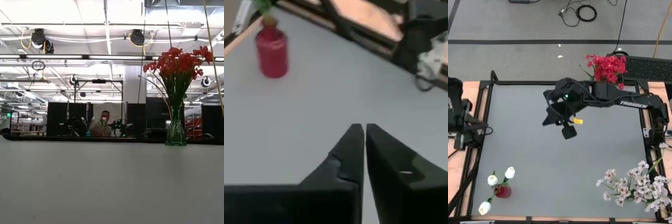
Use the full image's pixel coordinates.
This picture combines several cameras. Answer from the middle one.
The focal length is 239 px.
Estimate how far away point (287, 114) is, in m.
0.453
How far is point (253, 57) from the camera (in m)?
0.511
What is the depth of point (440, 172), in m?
0.065
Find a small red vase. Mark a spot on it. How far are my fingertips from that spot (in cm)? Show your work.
Where the fingertips would meet: at (364, 133), depth ≈ 10.9 cm
Small red vase: at (273, 51), depth ≈ 43.0 cm
Ahead = object depth - fingertip depth = 43.0 - 10.9 = 32.1 cm
Right of the fingertips ≈ -13.4 cm
Down from the fingertips ≈ -9.3 cm
Total distance = √(ahead² + right² + down²) = √(32.1² + (-13.4)² + (-9.3)²) = 36.0 cm
